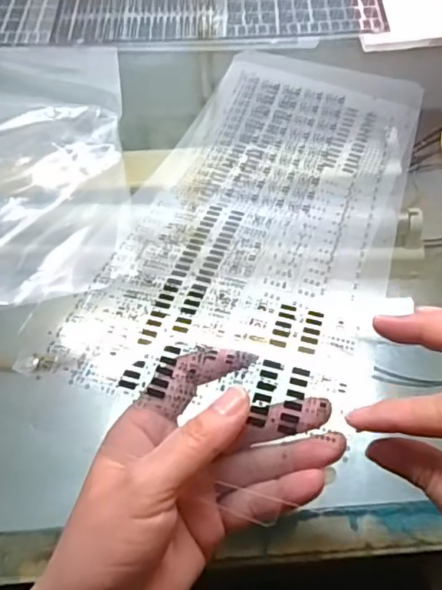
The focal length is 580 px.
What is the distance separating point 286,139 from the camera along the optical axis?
41.5cm

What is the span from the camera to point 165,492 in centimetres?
25.3

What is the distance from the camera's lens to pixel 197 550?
0.282 metres

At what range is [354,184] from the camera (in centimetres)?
38.8

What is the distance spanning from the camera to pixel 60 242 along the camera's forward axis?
386 mm

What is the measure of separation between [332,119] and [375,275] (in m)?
0.158

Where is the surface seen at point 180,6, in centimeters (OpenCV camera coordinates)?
(-3.8, -26.3, 49.9)

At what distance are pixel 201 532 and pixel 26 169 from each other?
267 millimetres

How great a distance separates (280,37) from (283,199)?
0.185 meters

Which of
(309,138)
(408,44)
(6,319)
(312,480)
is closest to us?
(312,480)

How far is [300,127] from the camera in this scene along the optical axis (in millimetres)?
421

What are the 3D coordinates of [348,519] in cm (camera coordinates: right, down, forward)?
(6.5, 11.3, 30.8)

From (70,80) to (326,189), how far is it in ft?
0.752

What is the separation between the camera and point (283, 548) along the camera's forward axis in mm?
304

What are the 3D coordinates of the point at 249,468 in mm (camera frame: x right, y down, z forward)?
(14, 80, 282)

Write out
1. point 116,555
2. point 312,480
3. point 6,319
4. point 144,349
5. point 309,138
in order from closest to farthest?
point 116,555 → point 312,480 → point 144,349 → point 6,319 → point 309,138

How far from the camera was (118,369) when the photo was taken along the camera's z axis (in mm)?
298

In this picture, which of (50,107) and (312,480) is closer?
(312,480)

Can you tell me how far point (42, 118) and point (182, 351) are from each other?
23.3 cm

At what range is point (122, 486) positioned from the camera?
255mm

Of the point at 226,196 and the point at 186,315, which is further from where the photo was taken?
the point at 226,196

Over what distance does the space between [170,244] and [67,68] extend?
21.5 centimetres

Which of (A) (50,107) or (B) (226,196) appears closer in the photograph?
(B) (226,196)
